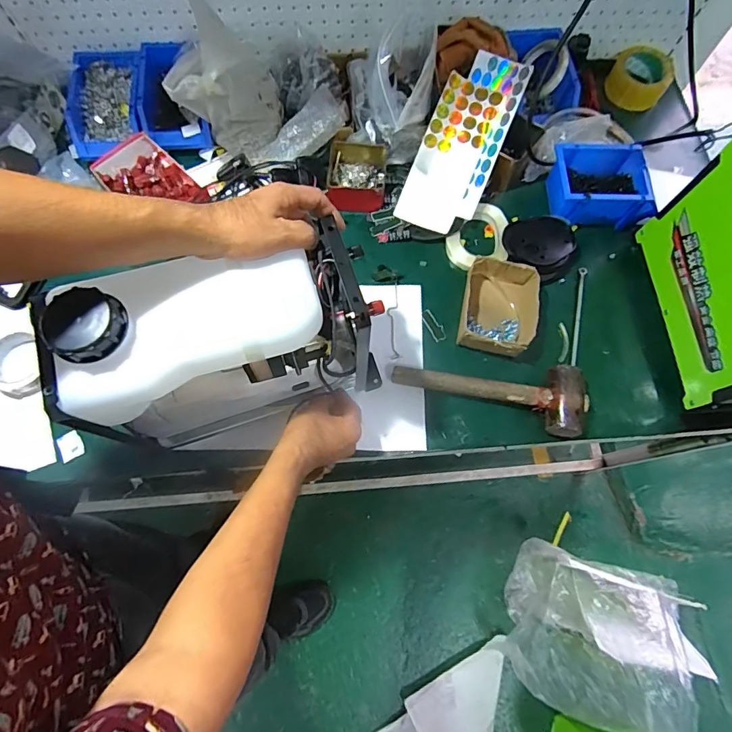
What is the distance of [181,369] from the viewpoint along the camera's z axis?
424 millimetres

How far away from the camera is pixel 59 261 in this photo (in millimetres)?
353

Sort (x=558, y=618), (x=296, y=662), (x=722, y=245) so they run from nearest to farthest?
1. (x=722, y=245)
2. (x=558, y=618)
3. (x=296, y=662)

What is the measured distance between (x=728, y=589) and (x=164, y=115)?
1854mm

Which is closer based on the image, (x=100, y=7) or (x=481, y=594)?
(x=100, y=7)

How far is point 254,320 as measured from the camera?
1.425 feet

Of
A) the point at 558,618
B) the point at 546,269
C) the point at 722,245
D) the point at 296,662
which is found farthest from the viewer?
the point at 296,662

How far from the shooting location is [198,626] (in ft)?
1.105

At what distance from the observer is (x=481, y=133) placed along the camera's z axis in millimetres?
753

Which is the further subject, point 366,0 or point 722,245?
point 366,0

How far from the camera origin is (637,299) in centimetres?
74.2

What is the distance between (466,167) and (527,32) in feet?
1.045

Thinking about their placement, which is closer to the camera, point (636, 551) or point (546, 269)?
point (546, 269)

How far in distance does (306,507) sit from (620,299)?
97.3 centimetres

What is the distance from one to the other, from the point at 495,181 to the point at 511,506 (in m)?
0.935

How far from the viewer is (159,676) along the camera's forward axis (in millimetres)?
309

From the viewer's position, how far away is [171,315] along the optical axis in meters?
0.430

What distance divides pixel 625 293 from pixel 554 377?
237mm

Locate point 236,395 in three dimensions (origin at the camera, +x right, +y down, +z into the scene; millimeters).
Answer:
(-156, 35, 540)

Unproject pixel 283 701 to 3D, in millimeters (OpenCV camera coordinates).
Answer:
(-215, 871, 1161)

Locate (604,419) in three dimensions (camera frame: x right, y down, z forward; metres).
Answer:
(0.364, 0.082, 0.681)

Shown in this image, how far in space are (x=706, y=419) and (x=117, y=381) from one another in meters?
0.780

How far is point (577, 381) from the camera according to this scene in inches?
24.99
